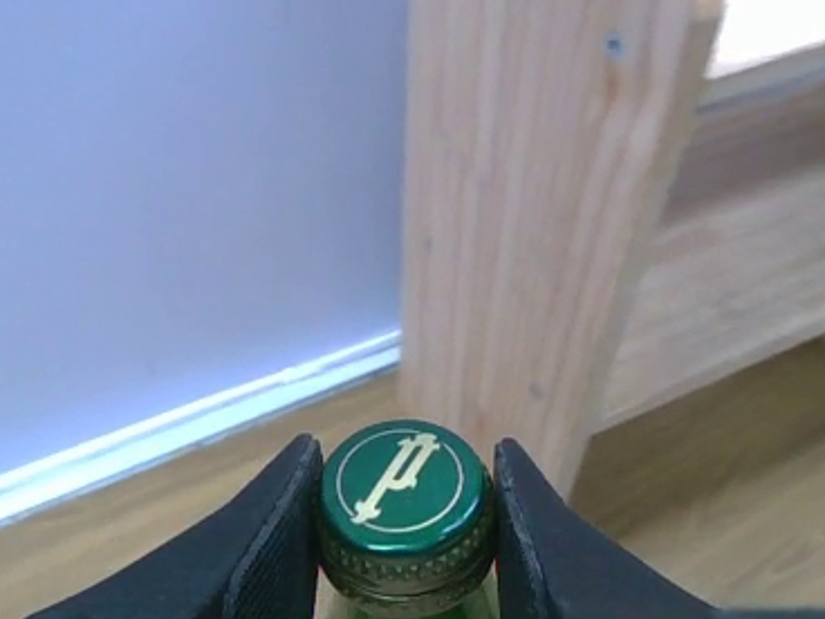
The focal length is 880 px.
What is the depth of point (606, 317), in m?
0.399
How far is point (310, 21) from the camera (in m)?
0.530
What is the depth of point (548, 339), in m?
0.456
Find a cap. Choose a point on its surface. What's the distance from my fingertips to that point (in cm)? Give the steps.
Where the fingertips would meet: pixel (405, 458), depth ~ 14.9 cm
Cap: pixel (409, 525), depth ~ 11.4 cm
Ahead = object depth - fingertip depth = 11.4 - 14.9 = -3.5 cm
Right of the fingertips ~ 0.2 cm
Down from the fingertips ~ 0.4 cm
Total distance = sqrt(ahead**2 + right**2 + down**2) = sqrt((-3.5)**2 + 0.2**2 + 0.4**2) = 3.5 cm
